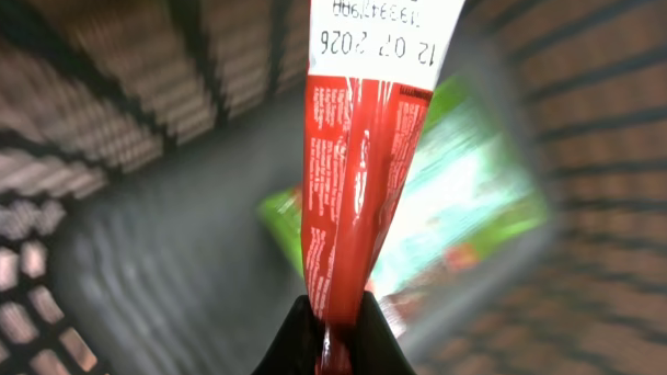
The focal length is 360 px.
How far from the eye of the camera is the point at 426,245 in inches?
9.59

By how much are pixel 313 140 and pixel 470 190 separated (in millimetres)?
205

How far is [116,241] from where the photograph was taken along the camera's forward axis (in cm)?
23.4

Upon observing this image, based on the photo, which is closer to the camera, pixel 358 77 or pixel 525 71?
pixel 358 77

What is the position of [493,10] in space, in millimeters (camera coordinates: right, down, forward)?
(116, -128, 253)

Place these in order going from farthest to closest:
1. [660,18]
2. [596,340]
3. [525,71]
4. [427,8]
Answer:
[525,71] → [596,340] → [660,18] → [427,8]

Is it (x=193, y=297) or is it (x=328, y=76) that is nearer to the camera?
(x=328, y=76)

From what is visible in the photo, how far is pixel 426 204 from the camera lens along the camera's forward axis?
0.807 feet

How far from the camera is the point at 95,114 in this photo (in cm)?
15.1

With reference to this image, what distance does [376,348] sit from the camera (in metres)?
0.07

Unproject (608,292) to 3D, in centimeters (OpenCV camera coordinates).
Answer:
(18.9, 7.2, 23.9)

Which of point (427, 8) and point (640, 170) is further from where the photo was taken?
point (640, 170)

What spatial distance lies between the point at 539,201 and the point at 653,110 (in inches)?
4.43

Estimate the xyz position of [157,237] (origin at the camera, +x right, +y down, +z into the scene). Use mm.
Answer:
(-119, 34, 240)

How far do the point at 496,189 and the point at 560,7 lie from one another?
123 mm

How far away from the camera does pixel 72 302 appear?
22.3cm

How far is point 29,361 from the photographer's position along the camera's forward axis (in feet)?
0.58

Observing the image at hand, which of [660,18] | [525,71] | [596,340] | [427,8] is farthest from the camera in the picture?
[525,71]

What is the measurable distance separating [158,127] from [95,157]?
3.4cm

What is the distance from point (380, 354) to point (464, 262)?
0.771 feet

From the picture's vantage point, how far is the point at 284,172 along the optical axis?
25.7 cm

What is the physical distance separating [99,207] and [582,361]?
1.043ft

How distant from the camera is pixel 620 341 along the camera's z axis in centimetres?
21.0
